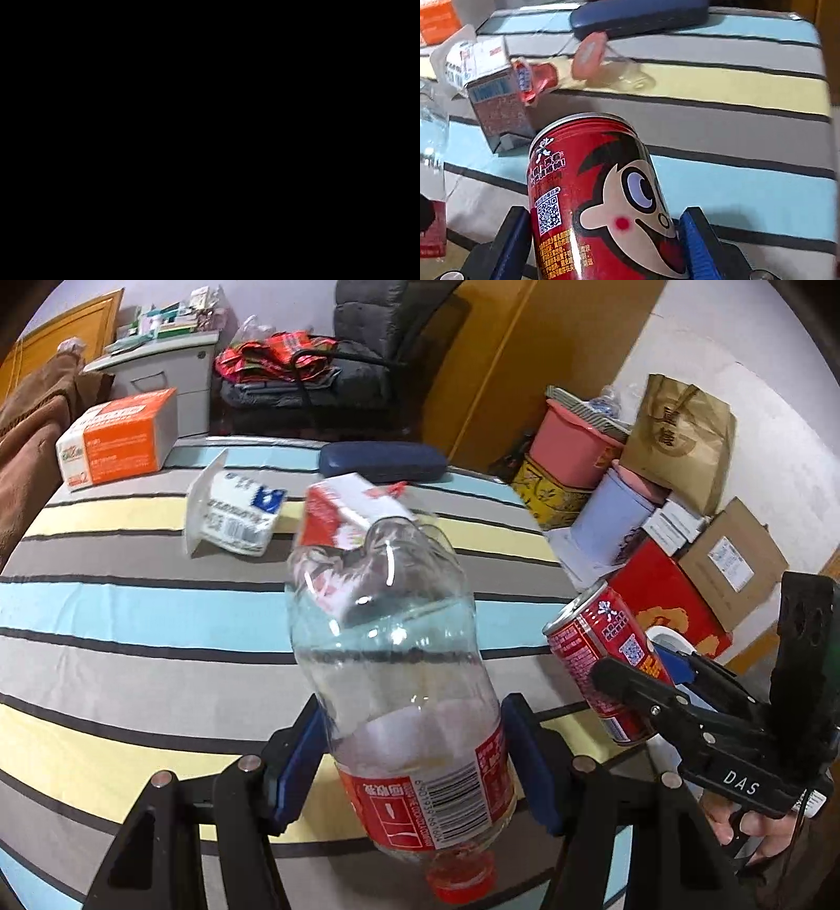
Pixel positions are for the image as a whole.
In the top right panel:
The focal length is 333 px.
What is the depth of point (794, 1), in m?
0.694
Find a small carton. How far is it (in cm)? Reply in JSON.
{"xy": [497, 105], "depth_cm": 21.5}
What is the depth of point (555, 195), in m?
0.100
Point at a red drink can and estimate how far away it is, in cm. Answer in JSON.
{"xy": [604, 234], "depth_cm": 8.8}
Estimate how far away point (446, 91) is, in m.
0.331
